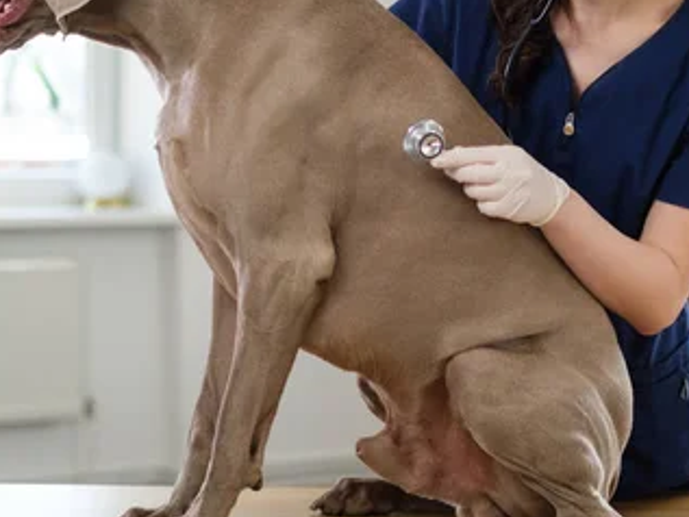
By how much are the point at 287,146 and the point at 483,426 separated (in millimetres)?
294

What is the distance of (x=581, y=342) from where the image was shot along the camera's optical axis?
145cm

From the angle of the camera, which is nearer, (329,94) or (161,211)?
(329,94)

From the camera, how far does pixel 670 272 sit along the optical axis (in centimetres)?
157

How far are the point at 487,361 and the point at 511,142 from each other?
0.94 feet

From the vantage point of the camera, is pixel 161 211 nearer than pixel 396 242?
No

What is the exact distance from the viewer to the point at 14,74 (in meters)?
4.75

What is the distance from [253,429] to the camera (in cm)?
139

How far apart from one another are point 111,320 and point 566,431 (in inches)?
132

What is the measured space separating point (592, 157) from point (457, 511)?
0.41 meters

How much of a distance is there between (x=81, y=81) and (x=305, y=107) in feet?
11.7

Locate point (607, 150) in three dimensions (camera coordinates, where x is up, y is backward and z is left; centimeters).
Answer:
(11, -167, -27)

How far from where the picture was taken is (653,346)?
171 cm

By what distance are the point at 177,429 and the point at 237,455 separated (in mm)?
3325

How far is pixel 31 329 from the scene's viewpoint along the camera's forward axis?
4.46m

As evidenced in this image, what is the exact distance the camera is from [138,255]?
463cm

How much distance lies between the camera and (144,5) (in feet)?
4.71

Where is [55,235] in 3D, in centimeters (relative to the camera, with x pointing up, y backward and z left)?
(6, -452, 79)

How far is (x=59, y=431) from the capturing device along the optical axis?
181 inches

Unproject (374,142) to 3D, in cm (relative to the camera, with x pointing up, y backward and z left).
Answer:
(10, -143, -3)
